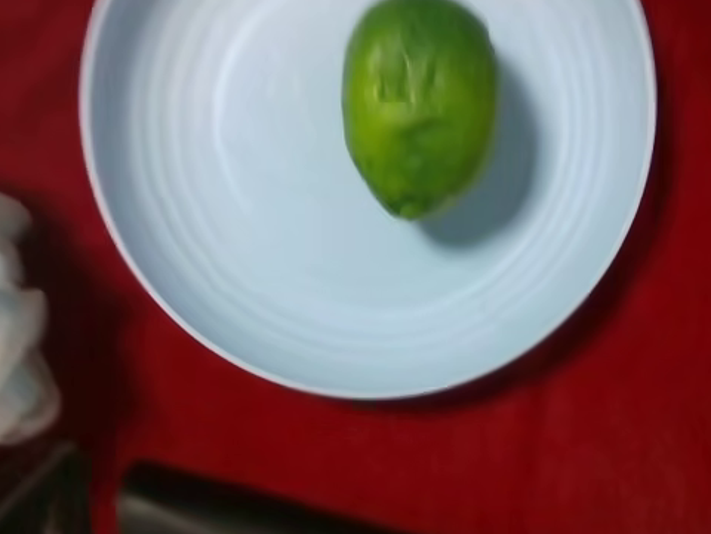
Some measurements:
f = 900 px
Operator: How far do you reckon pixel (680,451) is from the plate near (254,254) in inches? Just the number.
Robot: 7.8
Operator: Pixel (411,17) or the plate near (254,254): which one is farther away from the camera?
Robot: plate near (254,254)
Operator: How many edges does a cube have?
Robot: 12 edges
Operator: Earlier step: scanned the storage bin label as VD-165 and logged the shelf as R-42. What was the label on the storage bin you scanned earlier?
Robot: VD-165
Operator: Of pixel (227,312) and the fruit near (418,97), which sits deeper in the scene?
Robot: pixel (227,312)
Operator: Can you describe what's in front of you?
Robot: A green fruit that looks like a lime sits on a pale plate with raised rings, on a red surface, with a blurry white object at the left edge.
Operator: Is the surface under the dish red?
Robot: Yes, it's red.
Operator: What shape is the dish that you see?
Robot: Round
